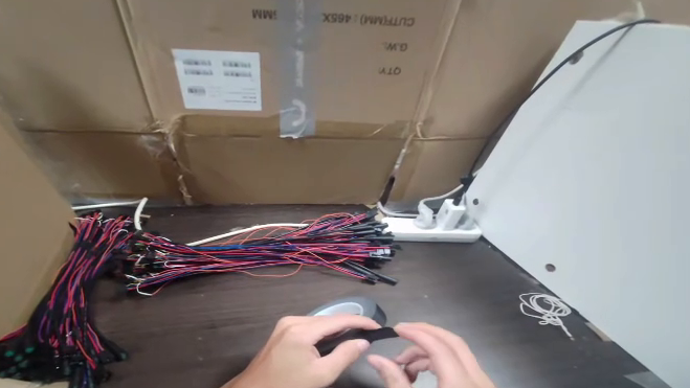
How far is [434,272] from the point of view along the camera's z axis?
1.592 ft

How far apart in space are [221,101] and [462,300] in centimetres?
47.5

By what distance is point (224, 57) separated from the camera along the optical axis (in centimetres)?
44.5

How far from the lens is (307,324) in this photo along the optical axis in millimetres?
232

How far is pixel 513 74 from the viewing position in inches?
21.52

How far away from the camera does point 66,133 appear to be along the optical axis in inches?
18.23

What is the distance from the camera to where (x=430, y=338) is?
0.764ft

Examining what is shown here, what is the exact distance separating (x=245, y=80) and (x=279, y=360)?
435mm

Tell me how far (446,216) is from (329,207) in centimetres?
21.4

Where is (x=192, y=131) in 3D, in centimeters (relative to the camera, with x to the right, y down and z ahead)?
(-21.7, -11.3, 48.9)

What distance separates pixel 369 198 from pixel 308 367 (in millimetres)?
476

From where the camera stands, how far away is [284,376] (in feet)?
0.68

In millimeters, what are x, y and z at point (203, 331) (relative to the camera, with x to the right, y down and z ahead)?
(-160, 204, 321)

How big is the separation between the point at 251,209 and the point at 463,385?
51.0 centimetres

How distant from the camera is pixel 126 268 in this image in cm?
38.0

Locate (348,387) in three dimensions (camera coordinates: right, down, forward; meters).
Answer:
(0.008, 0.251, 0.276)

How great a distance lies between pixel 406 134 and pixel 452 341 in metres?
0.41

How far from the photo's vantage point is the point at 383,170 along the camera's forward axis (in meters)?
0.61
